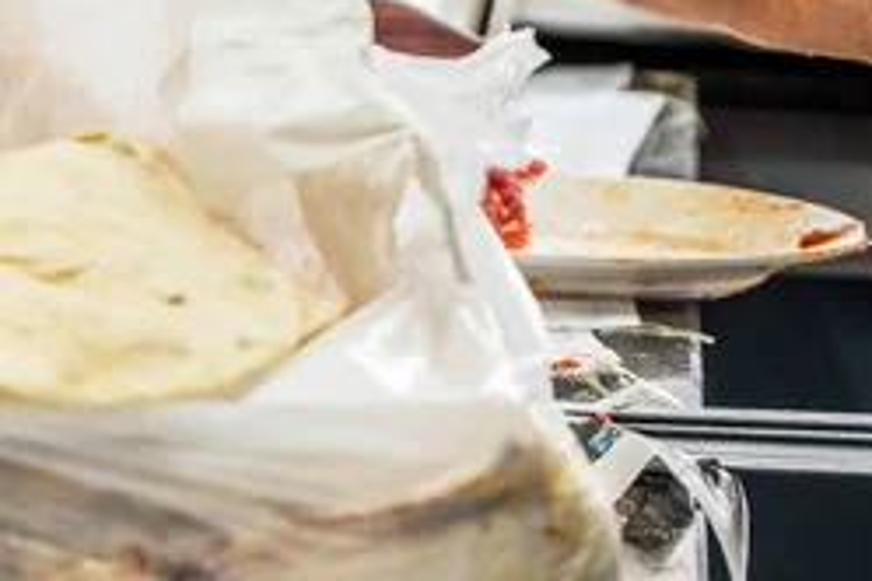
1. What's the camera depth reading for the white plate @ (670,239) in m? Format: JSON
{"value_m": 1.87}
